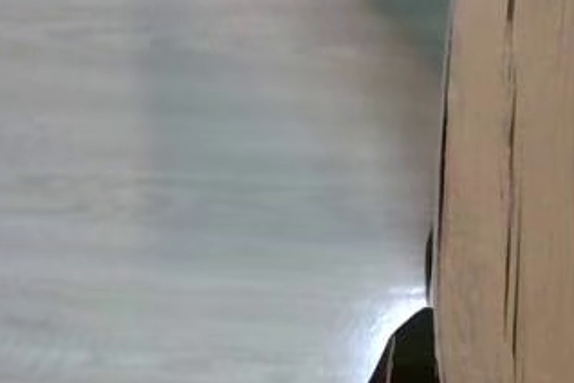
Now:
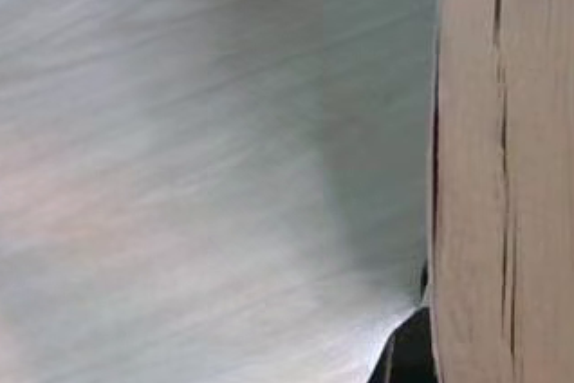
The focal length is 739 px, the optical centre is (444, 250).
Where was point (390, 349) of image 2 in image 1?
on the gripper
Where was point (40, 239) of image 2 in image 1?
[215, 45]
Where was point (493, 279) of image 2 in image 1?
moved
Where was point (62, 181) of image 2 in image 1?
[260, 0]
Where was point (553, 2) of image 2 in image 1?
moved
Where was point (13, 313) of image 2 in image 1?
[158, 104]
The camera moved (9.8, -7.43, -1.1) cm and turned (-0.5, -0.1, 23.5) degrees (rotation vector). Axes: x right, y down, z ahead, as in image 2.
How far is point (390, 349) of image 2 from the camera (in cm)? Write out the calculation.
In image 1: it moves with the camera, so can't triangulate
Depth by eye ~ 8.6 cm
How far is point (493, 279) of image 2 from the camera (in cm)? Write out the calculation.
In image 1: it moved, so can't triangulate
Depth by eye ~ 7.0 cm
